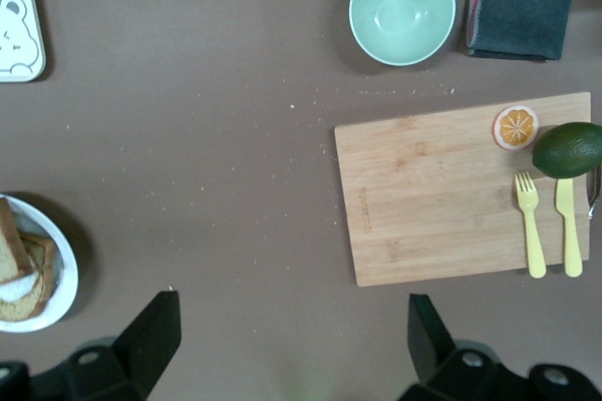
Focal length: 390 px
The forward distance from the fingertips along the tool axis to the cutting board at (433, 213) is 36.2 cm.
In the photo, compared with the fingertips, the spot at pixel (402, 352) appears lower.
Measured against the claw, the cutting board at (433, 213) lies right.
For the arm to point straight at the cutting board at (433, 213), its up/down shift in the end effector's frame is 5.2 cm down.
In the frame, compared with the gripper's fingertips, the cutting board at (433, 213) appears higher.
